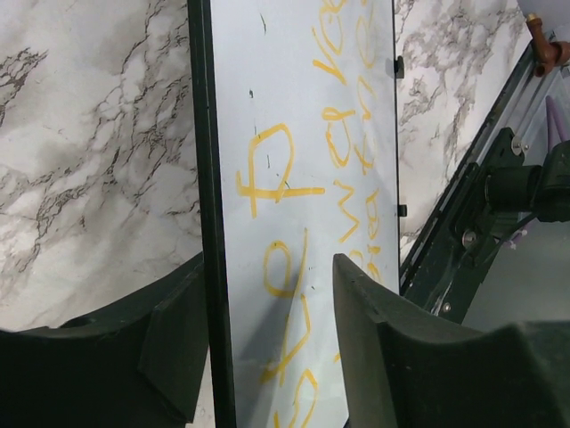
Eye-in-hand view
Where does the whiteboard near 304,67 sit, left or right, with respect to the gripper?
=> Right, no doubt.
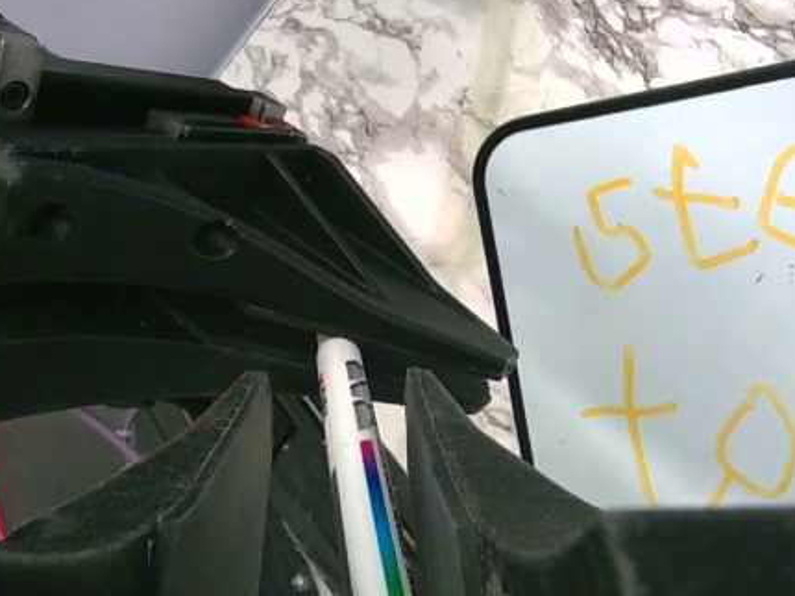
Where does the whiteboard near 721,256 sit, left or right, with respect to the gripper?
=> Right, no doubt.
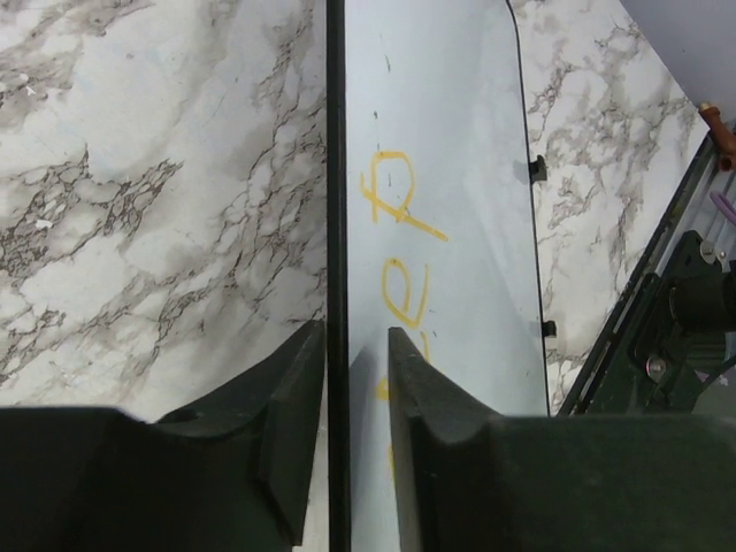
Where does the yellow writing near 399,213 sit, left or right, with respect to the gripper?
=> Right, no doubt.
